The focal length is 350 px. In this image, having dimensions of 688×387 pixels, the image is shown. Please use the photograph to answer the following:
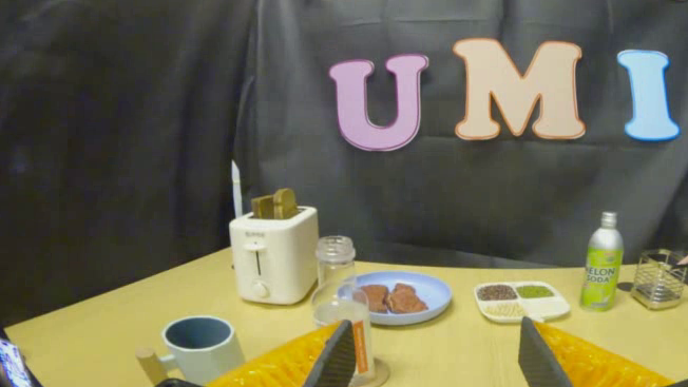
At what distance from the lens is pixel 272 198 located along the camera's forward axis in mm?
738

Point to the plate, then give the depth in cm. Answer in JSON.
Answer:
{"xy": [433, 290], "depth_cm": 62.5}

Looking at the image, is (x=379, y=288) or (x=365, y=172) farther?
(x=365, y=172)

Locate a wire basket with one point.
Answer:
(660, 281)

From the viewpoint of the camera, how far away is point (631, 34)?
2.073 ft

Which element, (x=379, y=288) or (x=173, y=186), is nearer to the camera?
(x=379, y=288)

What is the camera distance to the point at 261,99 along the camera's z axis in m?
1.194

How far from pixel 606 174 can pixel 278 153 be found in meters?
1.032

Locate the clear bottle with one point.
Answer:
(337, 286)

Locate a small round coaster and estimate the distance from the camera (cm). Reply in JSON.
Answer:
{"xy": [378, 376], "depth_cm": 38.4}

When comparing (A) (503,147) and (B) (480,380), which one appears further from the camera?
(A) (503,147)

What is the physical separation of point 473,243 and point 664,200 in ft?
1.881

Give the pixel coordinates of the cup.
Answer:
(199, 347)

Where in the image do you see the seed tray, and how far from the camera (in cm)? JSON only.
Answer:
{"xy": [554, 308], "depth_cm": 48.3}

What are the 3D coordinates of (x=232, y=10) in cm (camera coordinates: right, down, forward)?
(-48.4, -77.1, 110.0)

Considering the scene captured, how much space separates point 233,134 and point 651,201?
1372 millimetres

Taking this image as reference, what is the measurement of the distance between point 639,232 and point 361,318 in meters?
0.826

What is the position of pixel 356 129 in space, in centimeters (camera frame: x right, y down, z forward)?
(3.1, -22.5, 105.0)

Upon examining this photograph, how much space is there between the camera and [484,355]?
0.407m

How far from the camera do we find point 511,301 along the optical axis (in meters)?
0.537

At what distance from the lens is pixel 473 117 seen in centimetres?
88.1

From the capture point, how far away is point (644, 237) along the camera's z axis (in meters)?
0.658

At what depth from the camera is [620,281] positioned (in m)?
0.552
